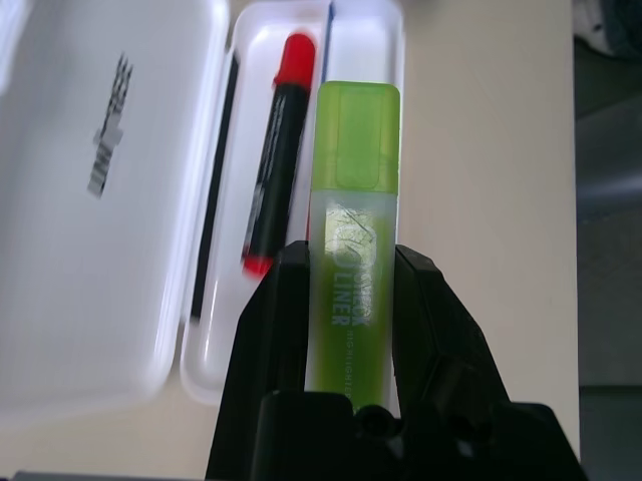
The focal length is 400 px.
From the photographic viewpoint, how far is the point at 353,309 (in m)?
0.108

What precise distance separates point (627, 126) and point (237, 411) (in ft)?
1.262

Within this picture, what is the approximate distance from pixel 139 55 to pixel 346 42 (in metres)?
0.102

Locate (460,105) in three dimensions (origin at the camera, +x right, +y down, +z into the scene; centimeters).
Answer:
(6.8, -6.6, 19.0)

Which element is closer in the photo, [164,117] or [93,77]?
[93,77]

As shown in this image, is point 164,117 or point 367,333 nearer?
point 367,333

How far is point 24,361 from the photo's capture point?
11.7 cm

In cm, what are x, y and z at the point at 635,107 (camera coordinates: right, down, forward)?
(25.5, -10.9, 31.8)

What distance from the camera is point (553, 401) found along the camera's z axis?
0.501ft

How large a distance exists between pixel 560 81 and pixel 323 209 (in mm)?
150

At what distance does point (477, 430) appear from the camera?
63 mm

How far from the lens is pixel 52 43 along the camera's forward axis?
0.410 feet

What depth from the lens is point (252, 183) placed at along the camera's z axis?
191mm

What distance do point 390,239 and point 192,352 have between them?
10.9 cm

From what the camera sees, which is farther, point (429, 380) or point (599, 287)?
point (599, 287)

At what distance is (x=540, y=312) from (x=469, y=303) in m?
0.028

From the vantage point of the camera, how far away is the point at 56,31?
0.127m

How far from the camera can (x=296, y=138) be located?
186 mm

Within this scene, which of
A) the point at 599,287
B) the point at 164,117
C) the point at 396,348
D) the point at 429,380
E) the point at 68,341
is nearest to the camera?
the point at 429,380

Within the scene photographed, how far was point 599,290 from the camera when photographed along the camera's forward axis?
2.465 feet

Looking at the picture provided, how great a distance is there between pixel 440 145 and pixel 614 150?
0.234 metres

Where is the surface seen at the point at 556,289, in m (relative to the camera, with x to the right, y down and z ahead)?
(0.098, 0.019, 0.163)

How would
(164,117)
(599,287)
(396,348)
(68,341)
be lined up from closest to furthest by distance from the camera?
(396,348) → (68,341) → (164,117) → (599,287)
